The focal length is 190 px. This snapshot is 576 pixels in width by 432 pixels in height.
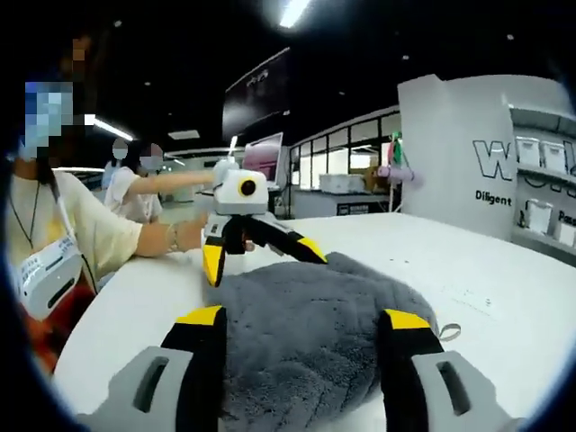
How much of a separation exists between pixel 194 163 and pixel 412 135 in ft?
19.20

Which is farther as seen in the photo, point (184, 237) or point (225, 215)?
point (184, 237)

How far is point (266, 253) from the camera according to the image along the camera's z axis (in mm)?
424

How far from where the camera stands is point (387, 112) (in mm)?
3062

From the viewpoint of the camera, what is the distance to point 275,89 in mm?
653

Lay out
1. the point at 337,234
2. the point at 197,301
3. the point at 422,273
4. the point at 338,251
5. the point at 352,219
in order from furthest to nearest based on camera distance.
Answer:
the point at 352,219 > the point at 337,234 > the point at 338,251 > the point at 422,273 > the point at 197,301

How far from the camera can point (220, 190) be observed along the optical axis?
0.25 metres

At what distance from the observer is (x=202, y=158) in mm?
5297

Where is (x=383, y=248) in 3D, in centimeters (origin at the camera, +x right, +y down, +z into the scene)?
(21.6, 6.2, 44.8)

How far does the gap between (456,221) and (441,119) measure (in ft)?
4.55

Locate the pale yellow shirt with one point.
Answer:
(104, 232)

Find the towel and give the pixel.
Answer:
(307,333)

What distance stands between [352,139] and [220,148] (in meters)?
4.06

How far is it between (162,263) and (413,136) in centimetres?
298.3

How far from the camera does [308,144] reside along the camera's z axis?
19.219 feet

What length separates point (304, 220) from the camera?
2.600 ft

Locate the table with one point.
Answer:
(504, 270)

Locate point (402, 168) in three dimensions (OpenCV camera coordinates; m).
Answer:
(1.305, -0.701, 2.069)

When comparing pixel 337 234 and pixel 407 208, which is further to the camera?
pixel 407 208

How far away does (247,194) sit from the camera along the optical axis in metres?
0.26
